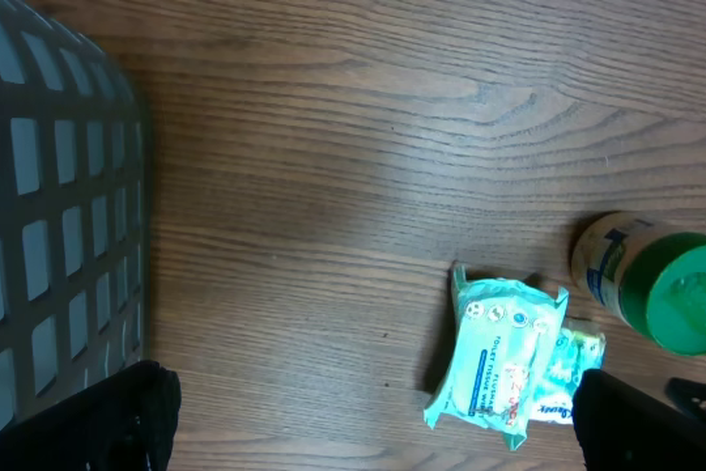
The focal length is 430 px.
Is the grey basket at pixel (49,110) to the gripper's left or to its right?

Left.

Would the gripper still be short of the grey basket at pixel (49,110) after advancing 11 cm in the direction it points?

no

